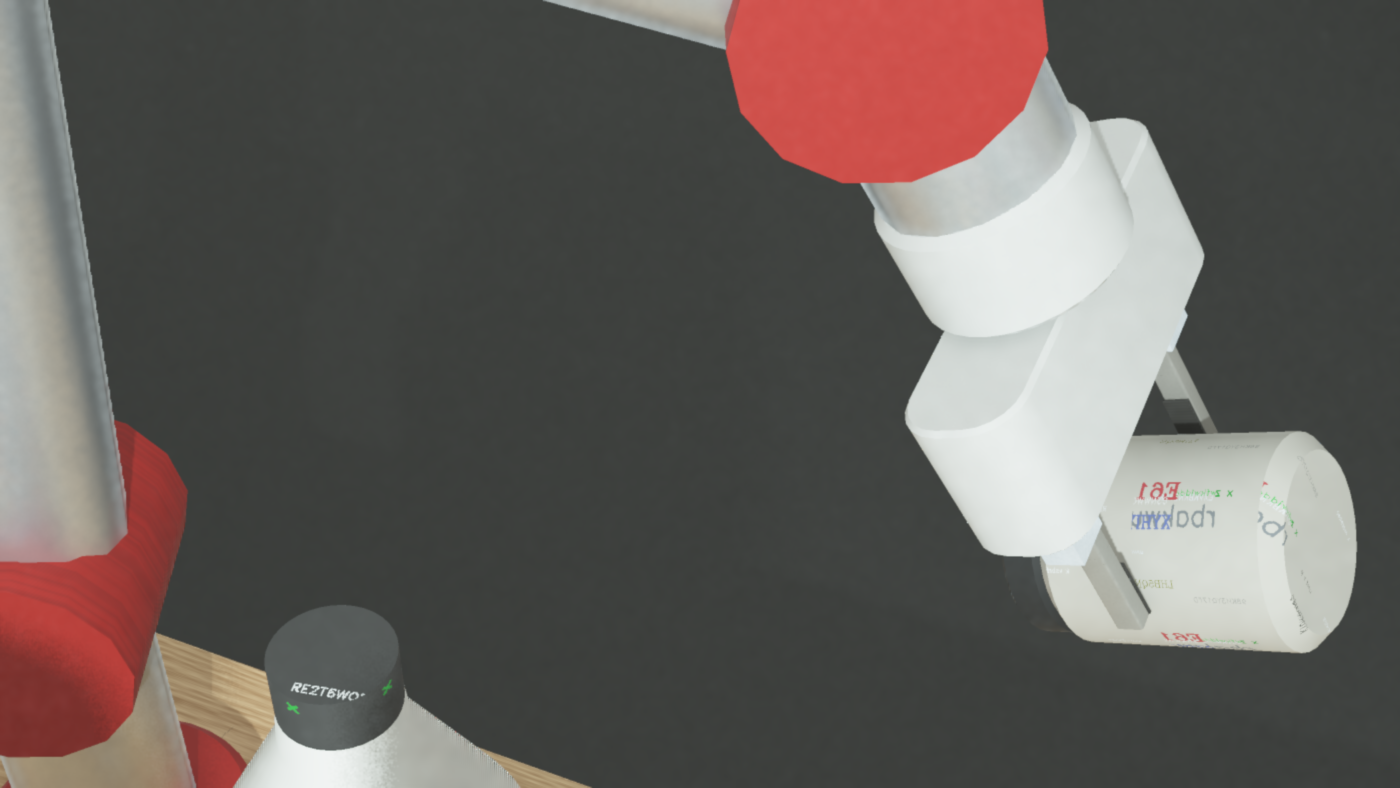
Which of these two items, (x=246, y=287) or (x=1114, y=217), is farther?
(x=246, y=287)

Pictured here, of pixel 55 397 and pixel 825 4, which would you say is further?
pixel 55 397

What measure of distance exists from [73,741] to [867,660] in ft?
3.570

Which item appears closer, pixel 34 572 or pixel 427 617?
pixel 34 572

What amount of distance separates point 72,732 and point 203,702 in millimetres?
193

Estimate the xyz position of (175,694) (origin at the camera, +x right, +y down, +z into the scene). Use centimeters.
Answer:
(-23.2, 13.3, 80.3)

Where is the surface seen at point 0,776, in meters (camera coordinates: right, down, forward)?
(-0.296, 0.162, 0.767)

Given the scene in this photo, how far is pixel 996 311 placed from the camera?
52.5cm

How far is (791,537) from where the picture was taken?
174.9 cm

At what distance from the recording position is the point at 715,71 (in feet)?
7.961

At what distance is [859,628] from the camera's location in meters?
1.659

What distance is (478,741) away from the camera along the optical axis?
5.096 feet

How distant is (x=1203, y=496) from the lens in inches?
22.90

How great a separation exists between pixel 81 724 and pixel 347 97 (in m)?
1.843

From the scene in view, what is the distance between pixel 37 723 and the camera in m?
0.604

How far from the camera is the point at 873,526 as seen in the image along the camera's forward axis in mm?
1762

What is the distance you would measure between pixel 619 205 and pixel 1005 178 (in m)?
1.696

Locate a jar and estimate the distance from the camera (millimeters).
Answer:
(1213, 546), 575 millimeters
